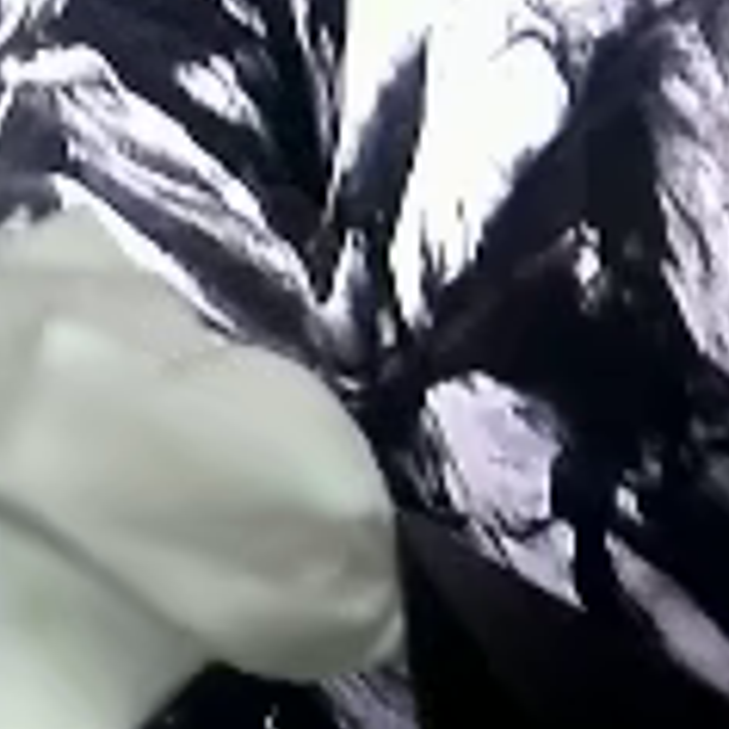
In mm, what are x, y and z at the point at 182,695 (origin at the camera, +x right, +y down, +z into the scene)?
(-40, 73, 311)

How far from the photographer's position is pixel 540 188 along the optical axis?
0.29 metres

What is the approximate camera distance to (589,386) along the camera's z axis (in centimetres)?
30.1

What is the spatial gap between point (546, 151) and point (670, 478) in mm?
73

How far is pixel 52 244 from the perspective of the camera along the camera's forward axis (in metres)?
0.28

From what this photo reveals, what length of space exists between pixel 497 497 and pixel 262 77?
0.10 metres

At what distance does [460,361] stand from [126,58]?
0.09m

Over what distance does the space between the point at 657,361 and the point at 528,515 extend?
4.1 cm

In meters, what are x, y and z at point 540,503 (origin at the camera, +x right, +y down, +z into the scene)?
(0.036, 0.029, 0.305)

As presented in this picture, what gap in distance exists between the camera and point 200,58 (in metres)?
0.28

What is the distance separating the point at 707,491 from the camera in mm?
306

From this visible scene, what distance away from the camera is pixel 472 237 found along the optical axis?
294 millimetres

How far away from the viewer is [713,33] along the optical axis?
0.29 metres

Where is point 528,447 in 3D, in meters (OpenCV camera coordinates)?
(0.034, 0.017, 0.303)

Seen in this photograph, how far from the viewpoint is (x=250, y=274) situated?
0.961 ft

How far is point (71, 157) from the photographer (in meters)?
0.29

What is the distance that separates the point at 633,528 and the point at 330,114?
0.11 meters

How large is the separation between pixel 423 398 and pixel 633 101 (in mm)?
72
